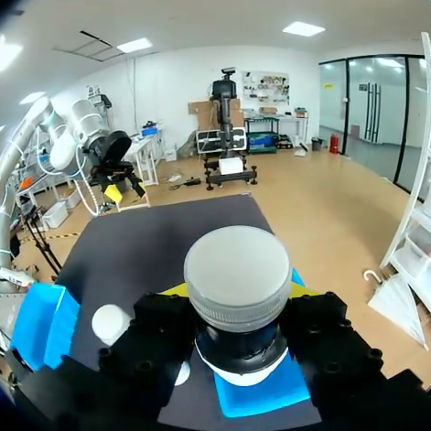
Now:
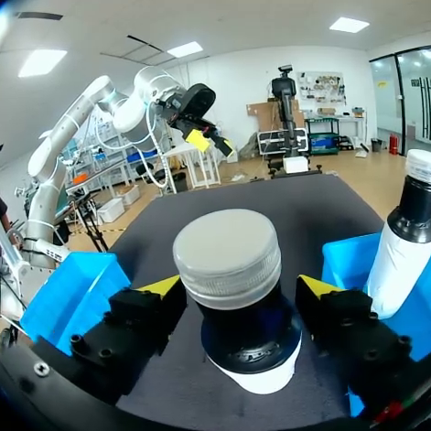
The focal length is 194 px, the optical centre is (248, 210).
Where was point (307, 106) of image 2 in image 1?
[248, 105]
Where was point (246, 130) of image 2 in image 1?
[186, 128]
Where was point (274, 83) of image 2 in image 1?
[215, 85]
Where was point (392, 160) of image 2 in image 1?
[331, 159]
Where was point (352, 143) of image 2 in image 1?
[292, 141]
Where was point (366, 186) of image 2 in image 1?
[301, 186]
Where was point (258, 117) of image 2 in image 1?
[198, 116]
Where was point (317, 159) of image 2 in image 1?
[255, 158]
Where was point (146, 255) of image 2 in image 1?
[88, 280]
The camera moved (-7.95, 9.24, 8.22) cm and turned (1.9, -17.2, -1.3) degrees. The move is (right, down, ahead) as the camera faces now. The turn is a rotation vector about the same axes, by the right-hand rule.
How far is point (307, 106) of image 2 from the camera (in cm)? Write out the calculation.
In image 1: (248, 105)
Lens distortion: too large to triangulate
Depth ≈ 371.7 cm
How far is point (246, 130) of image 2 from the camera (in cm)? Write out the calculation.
In image 1: (186, 128)
Lens distortion: too large to triangulate
Depth ≈ 396.9 cm
